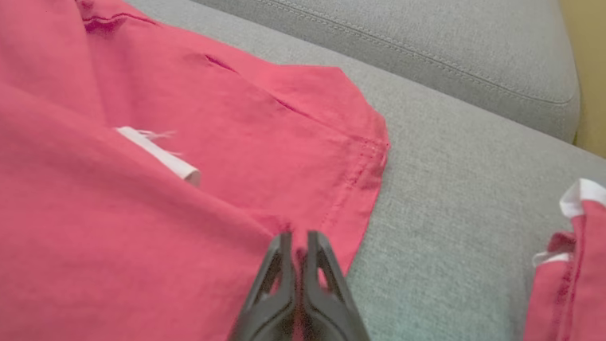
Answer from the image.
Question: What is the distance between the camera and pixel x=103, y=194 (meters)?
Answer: Approximately 0.120m

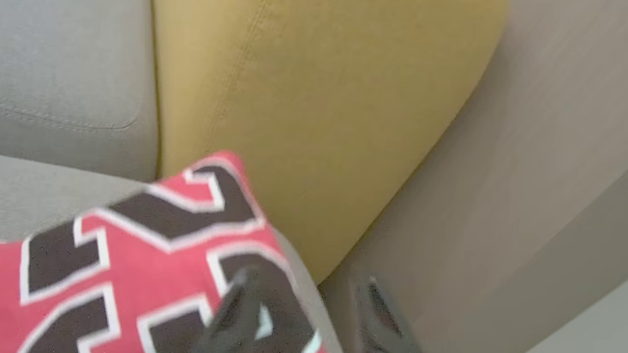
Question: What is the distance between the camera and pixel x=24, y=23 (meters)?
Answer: Approximately 0.517m

